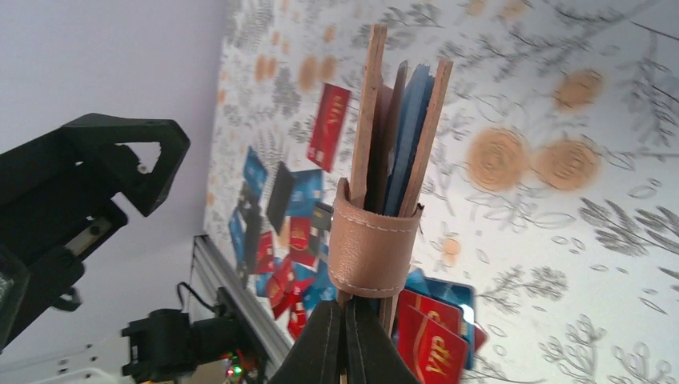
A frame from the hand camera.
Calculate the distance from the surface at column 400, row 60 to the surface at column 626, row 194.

7.3 inches

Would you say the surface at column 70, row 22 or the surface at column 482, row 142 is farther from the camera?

The surface at column 70, row 22

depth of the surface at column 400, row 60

11.0 inches

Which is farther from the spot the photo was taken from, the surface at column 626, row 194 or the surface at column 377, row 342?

The surface at column 626, row 194

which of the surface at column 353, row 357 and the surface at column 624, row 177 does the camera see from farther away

The surface at column 624, row 177

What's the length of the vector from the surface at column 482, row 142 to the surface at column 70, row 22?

26.4 inches

